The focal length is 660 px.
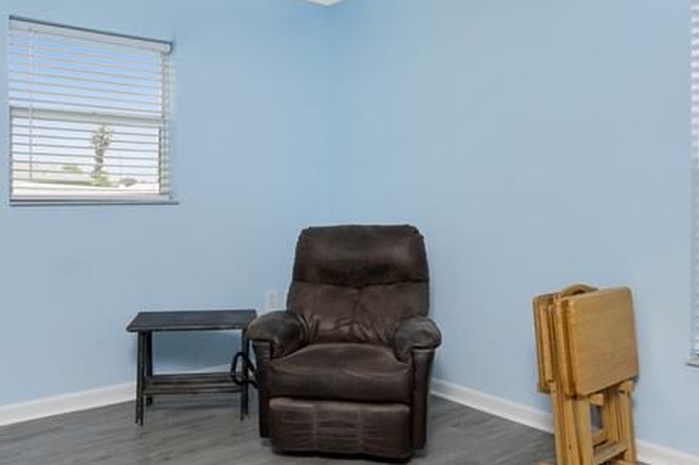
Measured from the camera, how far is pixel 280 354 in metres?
3.12

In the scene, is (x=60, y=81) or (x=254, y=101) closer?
(x=60, y=81)

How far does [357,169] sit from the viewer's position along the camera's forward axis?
4.44 meters

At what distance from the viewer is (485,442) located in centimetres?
324

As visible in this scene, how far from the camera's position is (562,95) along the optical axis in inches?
129

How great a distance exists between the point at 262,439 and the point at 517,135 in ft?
6.61

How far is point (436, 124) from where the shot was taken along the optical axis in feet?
12.8

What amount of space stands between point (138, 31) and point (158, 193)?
95cm

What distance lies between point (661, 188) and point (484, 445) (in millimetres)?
1420

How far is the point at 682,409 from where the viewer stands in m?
2.93

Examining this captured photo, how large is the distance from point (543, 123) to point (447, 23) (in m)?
0.89

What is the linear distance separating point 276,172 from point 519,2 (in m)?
1.83

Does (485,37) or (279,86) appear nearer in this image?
(485,37)

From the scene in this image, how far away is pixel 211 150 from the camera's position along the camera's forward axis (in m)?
4.02

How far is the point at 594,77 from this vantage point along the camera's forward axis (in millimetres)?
3153

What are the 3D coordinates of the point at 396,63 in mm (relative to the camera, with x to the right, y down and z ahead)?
(285, -1073, 4123)

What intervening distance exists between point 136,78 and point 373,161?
1.57 m

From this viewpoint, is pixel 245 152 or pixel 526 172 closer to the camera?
pixel 526 172

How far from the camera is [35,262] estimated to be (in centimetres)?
337

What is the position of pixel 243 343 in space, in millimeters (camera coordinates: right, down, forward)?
(-567, 576, 3463)

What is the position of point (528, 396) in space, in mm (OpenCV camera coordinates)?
(906, 836, 3498)
